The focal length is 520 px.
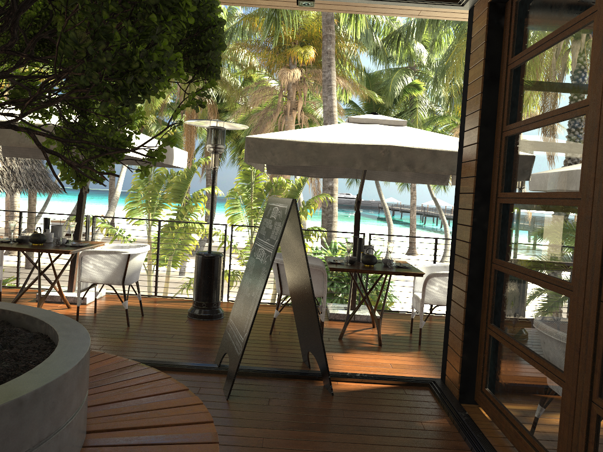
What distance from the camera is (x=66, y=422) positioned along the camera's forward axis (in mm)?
1598

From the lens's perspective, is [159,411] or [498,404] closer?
[159,411]

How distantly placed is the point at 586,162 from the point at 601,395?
106 cm

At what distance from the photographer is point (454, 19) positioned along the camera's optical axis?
4381mm

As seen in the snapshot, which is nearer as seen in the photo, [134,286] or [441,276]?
[441,276]

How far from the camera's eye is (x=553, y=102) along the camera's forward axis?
9.45 feet

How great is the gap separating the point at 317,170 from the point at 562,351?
439 cm

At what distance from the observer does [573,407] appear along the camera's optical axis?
8.01 feet

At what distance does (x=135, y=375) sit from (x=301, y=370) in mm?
1916

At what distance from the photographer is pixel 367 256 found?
5.27 m

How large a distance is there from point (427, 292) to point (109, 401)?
369 cm

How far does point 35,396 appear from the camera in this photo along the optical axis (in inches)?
55.7

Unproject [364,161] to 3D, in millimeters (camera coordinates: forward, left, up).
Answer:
(4289, -520, 448)

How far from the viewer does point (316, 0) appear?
4.16m

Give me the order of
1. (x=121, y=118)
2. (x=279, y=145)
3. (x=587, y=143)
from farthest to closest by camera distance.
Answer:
(x=279, y=145), (x=587, y=143), (x=121, y=118)

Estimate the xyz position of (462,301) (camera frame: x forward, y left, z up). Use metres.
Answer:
(3.76, -1.16, -0.61)

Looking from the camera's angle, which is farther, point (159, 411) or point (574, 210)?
point (574, 210)

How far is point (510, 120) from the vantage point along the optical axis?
3477mm

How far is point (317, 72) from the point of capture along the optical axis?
19.1m

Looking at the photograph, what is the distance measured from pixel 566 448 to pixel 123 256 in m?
4.09

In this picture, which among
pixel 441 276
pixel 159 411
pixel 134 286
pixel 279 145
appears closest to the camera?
pixel 159 411

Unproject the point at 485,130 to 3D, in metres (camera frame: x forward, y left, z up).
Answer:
(3.67, -1.29, 0.60)

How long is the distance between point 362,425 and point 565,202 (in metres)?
1.80
